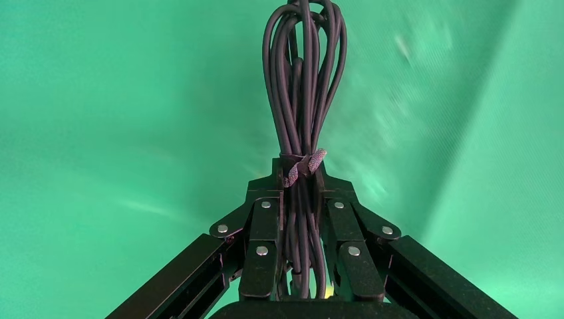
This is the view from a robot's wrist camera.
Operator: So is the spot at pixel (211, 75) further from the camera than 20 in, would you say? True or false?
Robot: false
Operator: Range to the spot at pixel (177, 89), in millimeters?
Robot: The depth is 194 mm.
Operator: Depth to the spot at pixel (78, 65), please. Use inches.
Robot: The depth is 7.7 in.
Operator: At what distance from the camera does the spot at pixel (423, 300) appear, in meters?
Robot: I'd estimate 0.090 m.
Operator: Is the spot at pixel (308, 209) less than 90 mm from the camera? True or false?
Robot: false
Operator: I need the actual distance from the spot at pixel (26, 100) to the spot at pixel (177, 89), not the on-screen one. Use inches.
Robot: 4.3 in
